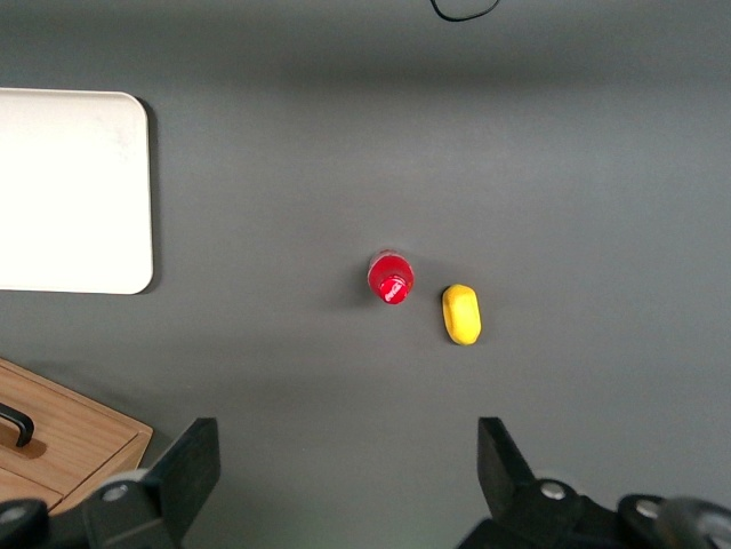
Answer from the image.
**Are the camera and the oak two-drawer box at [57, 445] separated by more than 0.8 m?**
No.

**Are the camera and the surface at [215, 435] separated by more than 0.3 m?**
No.

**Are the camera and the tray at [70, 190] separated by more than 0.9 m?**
No.

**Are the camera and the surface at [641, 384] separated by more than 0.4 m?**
Yes.

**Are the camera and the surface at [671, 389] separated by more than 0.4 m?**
Yes.

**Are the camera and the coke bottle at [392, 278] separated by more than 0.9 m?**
No.

